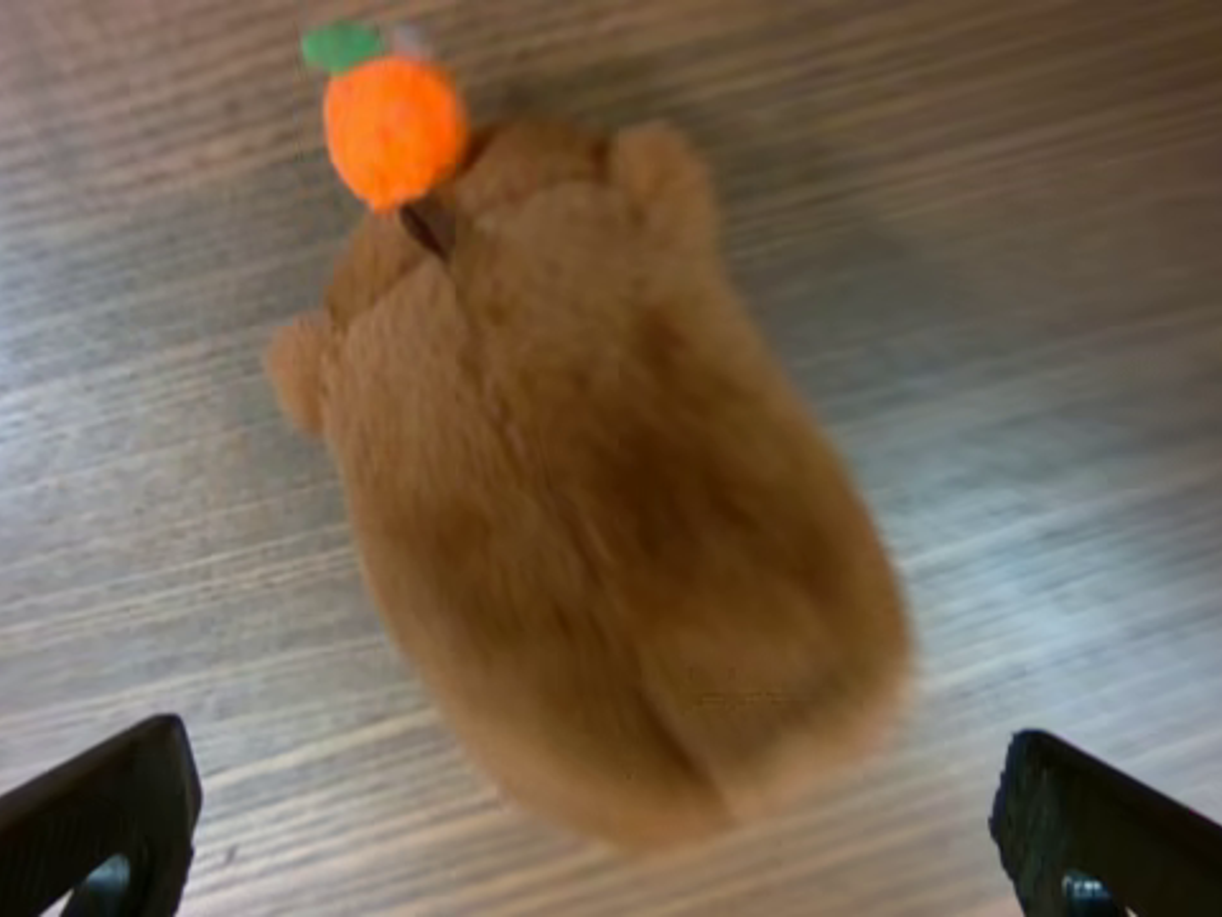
<question>Based on real dimensions, which is larger, the orange ball or the brown plush toy?</question>
<answer>brown plush toy</answer>
<question>To get to the brown plush toy, does the orange ball need to travel up or down in the frame?</question>
<answer>down</answer>
<question>Which horizontal direction in the frame leads the brown plush toy to the orange ball?</question>
<answer>left</answer>
